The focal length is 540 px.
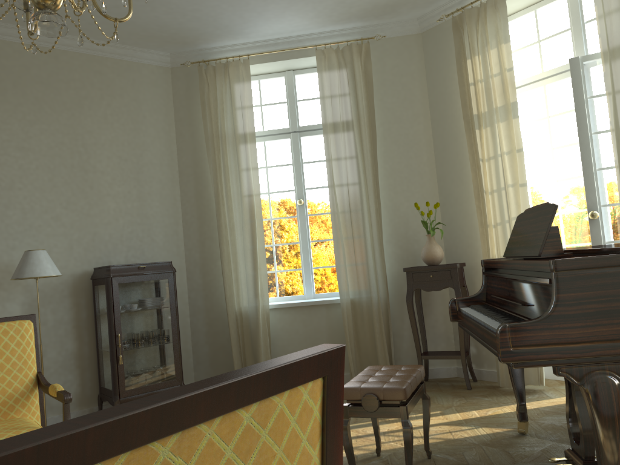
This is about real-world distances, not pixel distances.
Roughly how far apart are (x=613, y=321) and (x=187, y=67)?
4.93 m

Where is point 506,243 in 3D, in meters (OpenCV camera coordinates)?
(1.70, 0.10, 4.65)

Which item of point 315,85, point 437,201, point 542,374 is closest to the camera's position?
point 542,374

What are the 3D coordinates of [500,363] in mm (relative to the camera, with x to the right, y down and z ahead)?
(1658, 1141, 4675)

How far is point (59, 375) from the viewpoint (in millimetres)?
4827

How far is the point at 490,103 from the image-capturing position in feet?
15.5

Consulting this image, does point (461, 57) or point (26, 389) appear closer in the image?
point (26, 389)

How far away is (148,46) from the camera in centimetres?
549

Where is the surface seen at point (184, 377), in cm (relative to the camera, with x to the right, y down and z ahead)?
(-129, 150, 556)

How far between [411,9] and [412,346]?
10.8 ft

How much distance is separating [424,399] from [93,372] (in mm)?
3245

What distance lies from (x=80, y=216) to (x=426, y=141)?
3465 mm

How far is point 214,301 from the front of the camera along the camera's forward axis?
18.5ft

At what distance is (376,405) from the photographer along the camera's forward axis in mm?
2778

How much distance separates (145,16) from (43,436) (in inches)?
198

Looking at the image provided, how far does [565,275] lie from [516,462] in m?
1.44

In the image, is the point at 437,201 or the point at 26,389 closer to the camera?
the point at 26,389

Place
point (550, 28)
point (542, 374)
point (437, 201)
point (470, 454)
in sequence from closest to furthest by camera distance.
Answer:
point (470, 454) → point (542, 374) → point (550, 28) → point (437, 201)

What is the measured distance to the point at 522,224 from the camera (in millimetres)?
3106

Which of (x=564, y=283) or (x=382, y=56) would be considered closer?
(x=564, y=283)

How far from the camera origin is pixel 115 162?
535 cm

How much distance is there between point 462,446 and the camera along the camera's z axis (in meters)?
3.39

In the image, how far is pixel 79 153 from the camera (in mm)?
5139
